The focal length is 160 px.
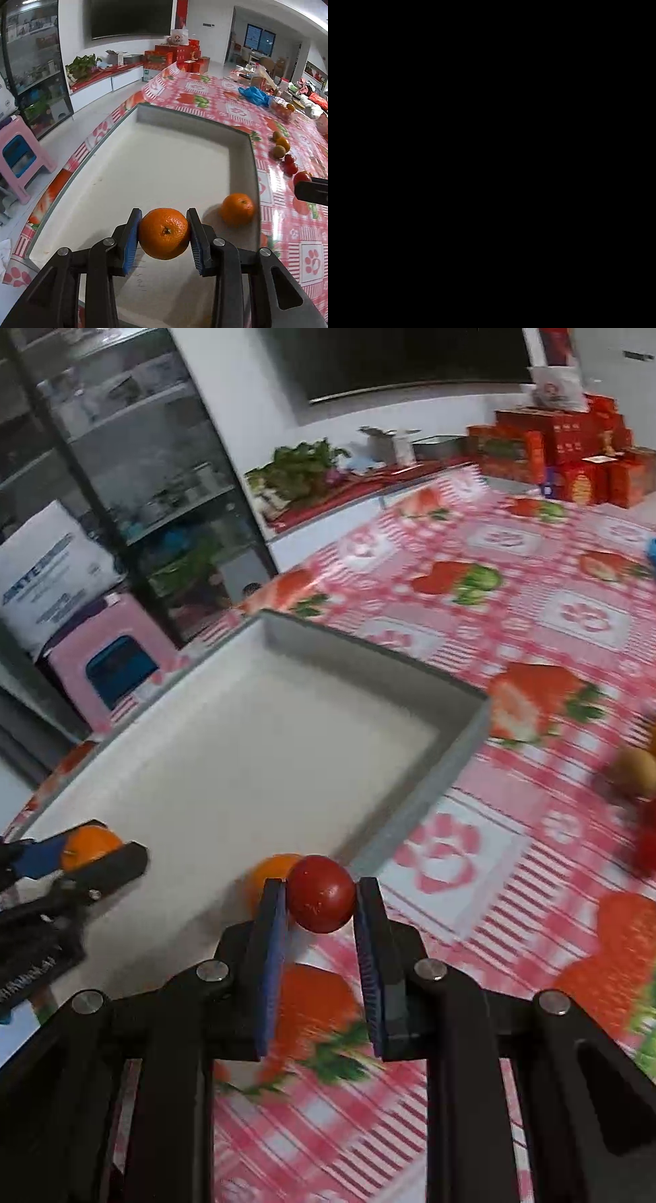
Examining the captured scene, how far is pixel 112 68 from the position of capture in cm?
153.5

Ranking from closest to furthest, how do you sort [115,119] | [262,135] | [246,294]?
[246,294] < [115,119] < [262,135]

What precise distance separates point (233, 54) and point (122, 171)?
6.343 metres

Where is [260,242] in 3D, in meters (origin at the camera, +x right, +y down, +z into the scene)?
(0.096, 0.076, 0.119)

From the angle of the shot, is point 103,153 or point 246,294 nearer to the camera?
point 246,294

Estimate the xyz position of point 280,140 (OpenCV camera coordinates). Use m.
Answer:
(0.250, -0.055, 0.266)

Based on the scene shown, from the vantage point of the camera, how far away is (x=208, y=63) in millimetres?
2732

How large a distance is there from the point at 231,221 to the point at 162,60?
2.121 meters

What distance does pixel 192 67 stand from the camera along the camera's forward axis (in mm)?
2297

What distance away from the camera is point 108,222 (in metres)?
0.155

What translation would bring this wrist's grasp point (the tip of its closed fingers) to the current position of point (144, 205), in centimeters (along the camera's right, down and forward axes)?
(-2.2, 0.7, 4.6)

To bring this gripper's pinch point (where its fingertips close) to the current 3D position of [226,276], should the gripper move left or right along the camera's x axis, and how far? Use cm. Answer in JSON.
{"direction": "right", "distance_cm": 2.7}

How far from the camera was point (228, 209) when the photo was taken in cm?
15.2

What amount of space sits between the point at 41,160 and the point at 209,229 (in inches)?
41.82

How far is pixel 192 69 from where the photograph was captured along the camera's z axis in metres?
2.314

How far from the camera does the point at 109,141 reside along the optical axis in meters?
0.212

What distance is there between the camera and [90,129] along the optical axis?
119.2cm

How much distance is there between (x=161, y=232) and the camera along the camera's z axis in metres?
0.090

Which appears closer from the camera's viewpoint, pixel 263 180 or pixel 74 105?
pixel 263 180

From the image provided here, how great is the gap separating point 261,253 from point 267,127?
0.388m

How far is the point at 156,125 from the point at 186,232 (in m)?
0.226

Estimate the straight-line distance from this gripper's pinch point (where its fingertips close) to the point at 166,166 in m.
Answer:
0.098

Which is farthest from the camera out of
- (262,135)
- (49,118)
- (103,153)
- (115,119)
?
(49,118)

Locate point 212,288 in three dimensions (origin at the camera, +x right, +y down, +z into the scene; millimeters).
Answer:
(48, 123, 112)

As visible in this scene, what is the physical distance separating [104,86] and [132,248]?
1.761 m

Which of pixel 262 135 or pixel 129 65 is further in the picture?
pixel 129 65

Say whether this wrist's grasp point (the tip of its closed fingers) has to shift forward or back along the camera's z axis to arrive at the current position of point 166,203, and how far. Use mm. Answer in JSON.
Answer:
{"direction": "forward", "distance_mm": 50}
